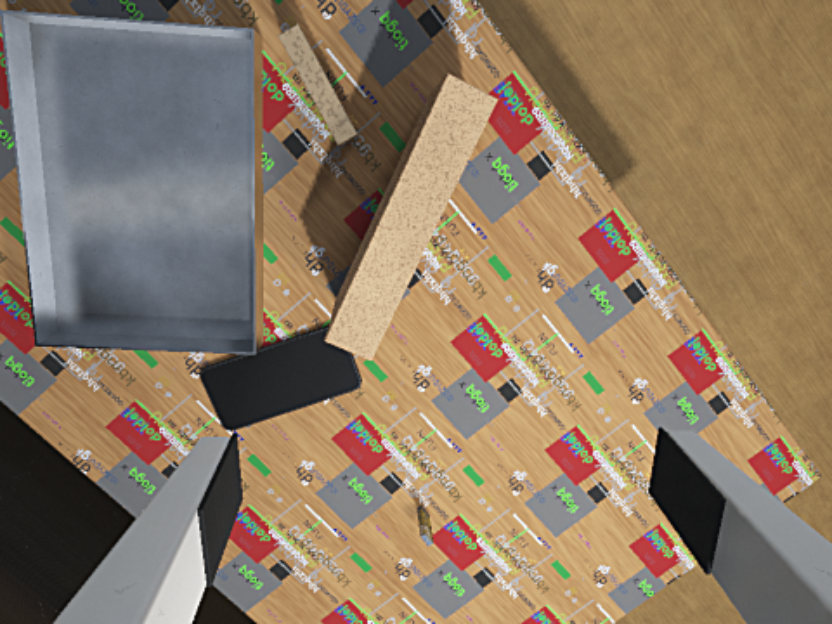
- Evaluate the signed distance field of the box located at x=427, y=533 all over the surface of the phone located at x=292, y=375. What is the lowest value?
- 15.5 cm
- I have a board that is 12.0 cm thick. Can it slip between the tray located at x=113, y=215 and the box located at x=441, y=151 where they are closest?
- nope
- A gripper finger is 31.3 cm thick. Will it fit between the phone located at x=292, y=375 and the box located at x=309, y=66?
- nope
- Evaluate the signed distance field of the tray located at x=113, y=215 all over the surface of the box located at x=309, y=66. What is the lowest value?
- 2.1 cm
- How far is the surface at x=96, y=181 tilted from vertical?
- 90 deg
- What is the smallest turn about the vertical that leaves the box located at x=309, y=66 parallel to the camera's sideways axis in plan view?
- 62 deg
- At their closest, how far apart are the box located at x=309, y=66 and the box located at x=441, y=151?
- 4.4 cm
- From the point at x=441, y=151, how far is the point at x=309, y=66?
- 14.7 cm
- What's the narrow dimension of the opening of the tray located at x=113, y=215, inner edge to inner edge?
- 19.6 cm
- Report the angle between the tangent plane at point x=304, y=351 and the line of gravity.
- 90 deg
